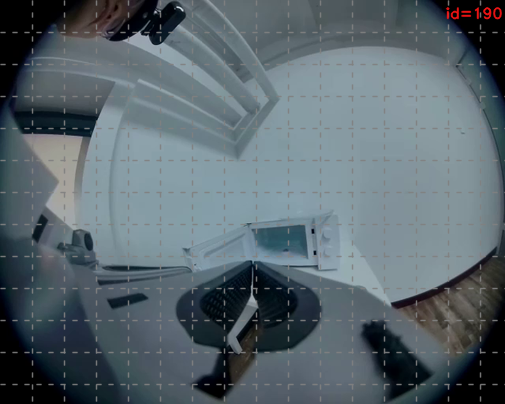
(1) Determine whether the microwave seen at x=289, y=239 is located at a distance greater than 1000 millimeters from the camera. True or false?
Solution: False
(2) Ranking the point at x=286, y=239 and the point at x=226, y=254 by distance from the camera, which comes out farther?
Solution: It's the point at x=286, y=239.
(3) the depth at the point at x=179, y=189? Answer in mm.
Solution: Somewhere near 589 millimeters.
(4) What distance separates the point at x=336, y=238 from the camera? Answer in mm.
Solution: 421 millimeters.
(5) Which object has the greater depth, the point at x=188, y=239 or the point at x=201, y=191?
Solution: That would be the point at x=201, y=191.
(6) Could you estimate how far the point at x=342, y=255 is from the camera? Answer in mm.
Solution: The depth is 531 millimeters.
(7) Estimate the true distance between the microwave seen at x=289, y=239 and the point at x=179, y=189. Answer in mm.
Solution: Somewhere around 750 millimeters.
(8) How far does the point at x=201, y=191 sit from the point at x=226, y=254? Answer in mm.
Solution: It's about 438 millimeters.
